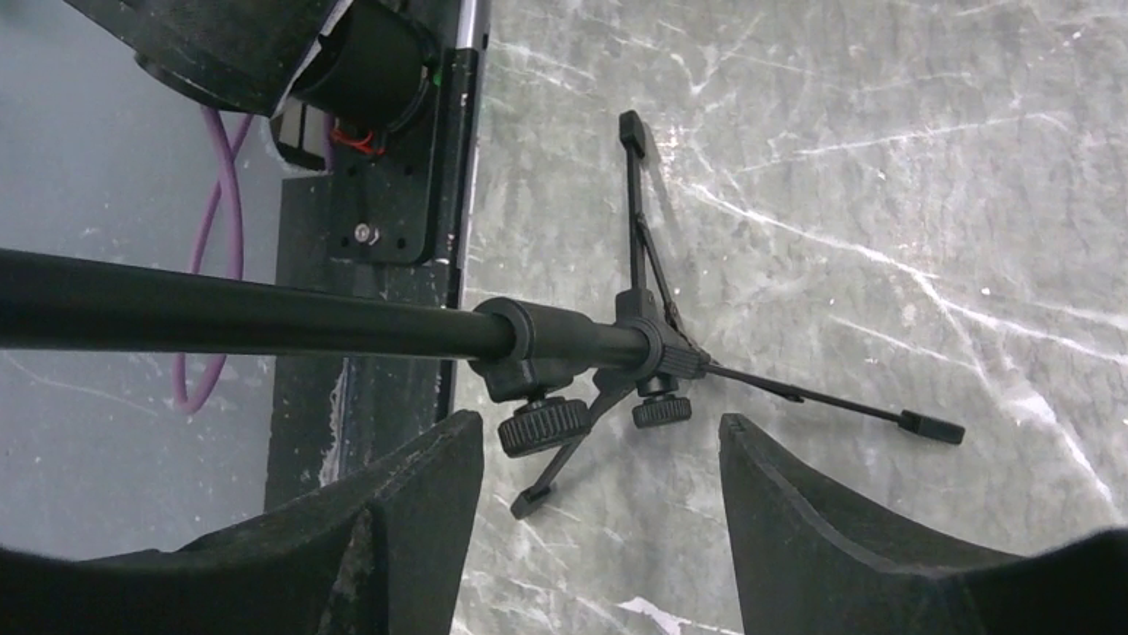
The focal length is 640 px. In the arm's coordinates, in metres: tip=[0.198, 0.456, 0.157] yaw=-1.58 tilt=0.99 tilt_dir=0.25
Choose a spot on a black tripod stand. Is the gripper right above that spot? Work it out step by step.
Black tripod stand: pixel (70, 305)
Spot straight below the gripper: (698, 415)
Error right in the image ≈ -0.021 m
Error up in the image ≈ 0.018 m
Image right, in the arm's axes = (cos(yaw), sin(yaw)) = (cos(-1.58), sin(-1.58)) = (-0.009, -1.000)
Image up, in the arm's axes = (-sin(yaw), cos(yaw)) = (1.000, -0.009)
Move = error right · image right + error up · image up = -0.021 · (-0.009, -1.000) + 0.018 · (1.000, -0.009) = (0.018, 0.021) m
Target = tip + move = (0.198, 0.456) + (0.018, 0.021) = (0.216, 0.477) m
Length of the move = √(0.018² + 0.021²) = 0.028 m
Lined up (within 0.02 m)? 0.028 ≥ 0.02, so no
